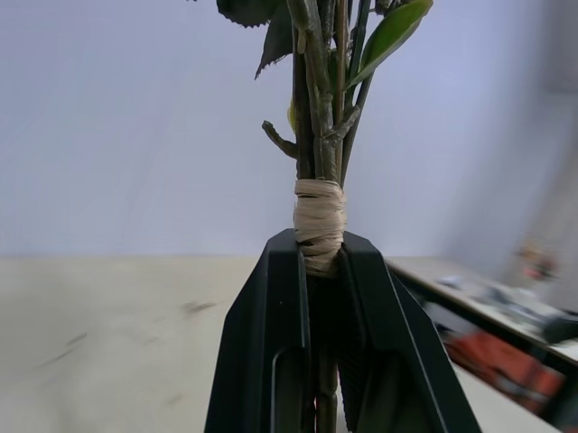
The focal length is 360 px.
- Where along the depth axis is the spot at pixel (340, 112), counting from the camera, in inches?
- Roughly 3.3 inches.
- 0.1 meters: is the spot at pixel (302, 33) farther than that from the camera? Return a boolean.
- False
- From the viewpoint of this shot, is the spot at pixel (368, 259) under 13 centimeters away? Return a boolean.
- True
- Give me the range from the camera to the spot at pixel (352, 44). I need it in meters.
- 0.091 meters or so.
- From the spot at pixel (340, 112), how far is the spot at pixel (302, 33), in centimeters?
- I get 2.0 centimeters.
